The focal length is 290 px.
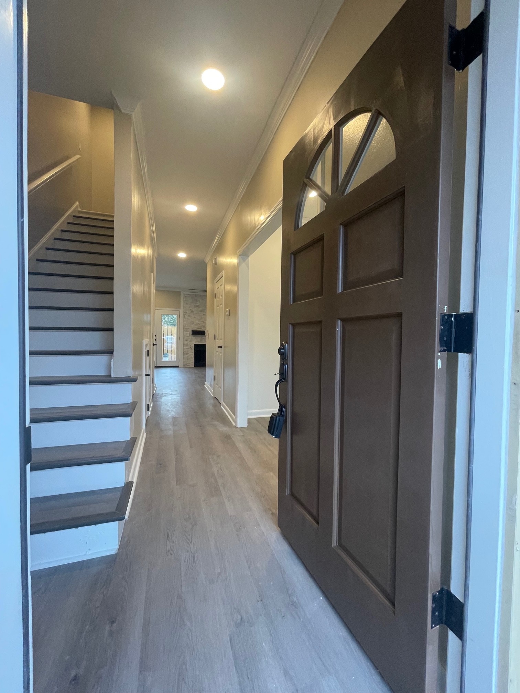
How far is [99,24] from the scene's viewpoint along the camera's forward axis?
5.04 feet

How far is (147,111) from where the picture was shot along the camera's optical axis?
7.06ft

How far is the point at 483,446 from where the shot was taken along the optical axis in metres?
0.69

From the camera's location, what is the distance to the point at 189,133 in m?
2.38

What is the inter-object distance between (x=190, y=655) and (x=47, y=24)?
296cm

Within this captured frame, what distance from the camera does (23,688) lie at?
1.70 feet

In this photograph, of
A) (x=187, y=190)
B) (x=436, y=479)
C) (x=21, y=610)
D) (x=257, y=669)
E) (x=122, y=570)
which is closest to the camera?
(x=21, y=610)

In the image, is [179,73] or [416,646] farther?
[179,73]

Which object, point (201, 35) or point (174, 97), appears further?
point (174, 97)

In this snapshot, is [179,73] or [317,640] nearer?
[317,640]

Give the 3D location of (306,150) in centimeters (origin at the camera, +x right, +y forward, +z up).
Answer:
(22, 137, 92)

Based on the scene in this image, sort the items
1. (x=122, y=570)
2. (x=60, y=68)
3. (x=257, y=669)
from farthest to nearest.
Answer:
(x=60, y=68), (x=122, y=570), (x=257, y=669)

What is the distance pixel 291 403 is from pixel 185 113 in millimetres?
2227

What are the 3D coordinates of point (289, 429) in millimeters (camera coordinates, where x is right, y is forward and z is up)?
(152, 1536, -437)

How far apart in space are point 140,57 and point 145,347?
96.4 inches

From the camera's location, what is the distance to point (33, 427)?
1.69m

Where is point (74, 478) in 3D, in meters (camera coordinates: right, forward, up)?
(-1.02, 1.62, -0.73)

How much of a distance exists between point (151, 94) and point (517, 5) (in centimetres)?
212

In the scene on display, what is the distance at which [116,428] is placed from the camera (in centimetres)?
185

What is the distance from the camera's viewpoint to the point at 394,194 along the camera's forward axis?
861mm

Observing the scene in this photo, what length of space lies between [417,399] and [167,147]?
287 centimetres

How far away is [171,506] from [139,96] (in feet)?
9.09

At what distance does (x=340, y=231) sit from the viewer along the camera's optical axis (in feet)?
3.62
